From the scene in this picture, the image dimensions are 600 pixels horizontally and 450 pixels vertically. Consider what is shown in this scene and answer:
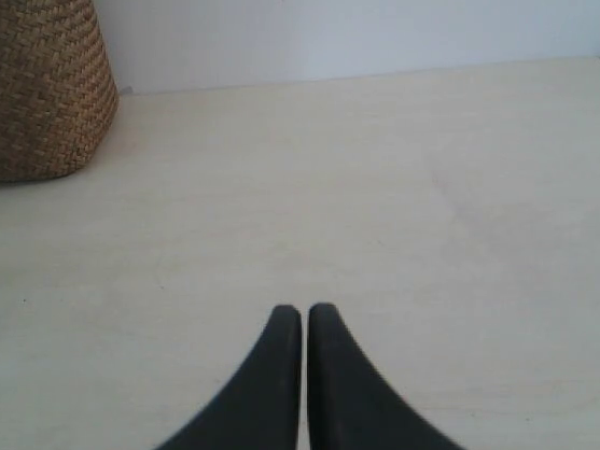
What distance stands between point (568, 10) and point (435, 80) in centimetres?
17.2

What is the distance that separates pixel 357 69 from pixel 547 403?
0.48 m

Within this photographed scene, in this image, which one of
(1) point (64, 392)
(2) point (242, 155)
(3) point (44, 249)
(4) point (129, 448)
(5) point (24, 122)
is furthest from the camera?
(2) point (242, 155)

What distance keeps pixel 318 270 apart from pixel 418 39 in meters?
0.38

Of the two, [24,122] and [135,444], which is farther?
[24,122]

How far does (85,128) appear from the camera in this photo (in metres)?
0.52

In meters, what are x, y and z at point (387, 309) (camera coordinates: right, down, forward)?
(0.058, 0.056, 0.355)

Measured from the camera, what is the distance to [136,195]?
1.622 feet

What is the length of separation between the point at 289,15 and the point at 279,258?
1.132 feet

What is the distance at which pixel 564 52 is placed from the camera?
0.66 meters

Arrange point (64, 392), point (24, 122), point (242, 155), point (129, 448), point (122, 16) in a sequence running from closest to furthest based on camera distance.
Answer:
1. point (129, 448)
2. point (64, 392)
3. point (24, 122)
4. point (242, 155)
5. point (122, 16)

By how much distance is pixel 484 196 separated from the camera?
44.5cm

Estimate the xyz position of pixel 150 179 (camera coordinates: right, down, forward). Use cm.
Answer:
(-14.5, -4.4, 51.5)

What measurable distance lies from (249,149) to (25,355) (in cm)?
28.2

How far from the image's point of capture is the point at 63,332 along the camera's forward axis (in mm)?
366

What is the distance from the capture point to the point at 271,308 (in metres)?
0.36

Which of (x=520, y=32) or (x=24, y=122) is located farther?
(x=520, y=32)

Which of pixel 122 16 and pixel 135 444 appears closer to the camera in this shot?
pixel 135 444

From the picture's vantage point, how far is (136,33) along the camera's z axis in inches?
24.72

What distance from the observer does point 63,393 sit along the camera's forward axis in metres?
0.33

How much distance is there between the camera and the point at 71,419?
0.31 meters

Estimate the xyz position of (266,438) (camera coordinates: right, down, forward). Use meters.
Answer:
(-0.004, 0.027, 0.068)

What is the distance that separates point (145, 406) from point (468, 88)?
0.49 meters
